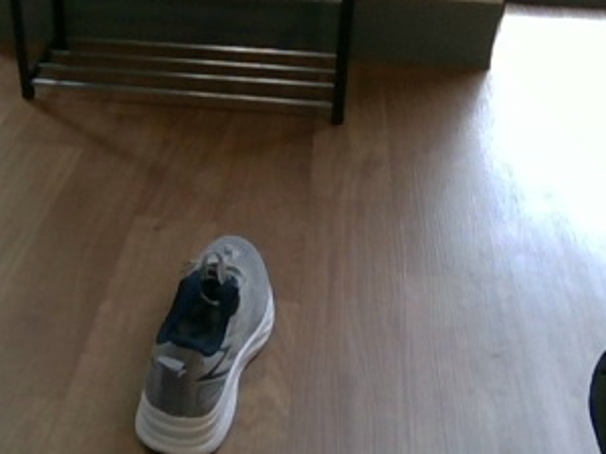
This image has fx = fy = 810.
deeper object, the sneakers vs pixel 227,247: Pixel 227,247.
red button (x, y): Not in this picture.
